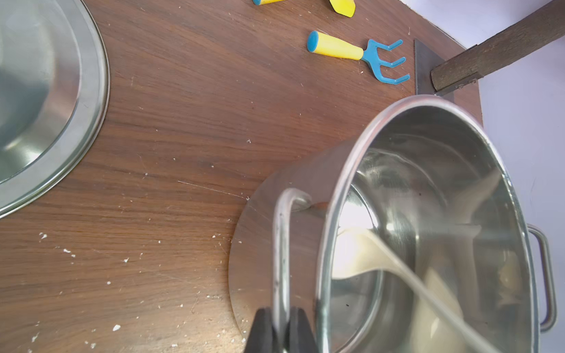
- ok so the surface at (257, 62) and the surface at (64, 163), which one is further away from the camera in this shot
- The surface at (257, 62)
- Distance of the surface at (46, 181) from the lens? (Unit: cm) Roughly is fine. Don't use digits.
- Nineteen centimetres
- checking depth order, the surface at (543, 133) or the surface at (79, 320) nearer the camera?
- The surface at (79, 320)
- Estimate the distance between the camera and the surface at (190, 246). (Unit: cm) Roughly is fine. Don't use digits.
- Twenty-four centimetres
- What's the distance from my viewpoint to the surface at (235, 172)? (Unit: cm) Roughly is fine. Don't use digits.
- Twenty-eight centimetres
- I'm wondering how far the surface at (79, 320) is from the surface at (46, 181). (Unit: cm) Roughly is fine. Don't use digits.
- Eleven centimetres
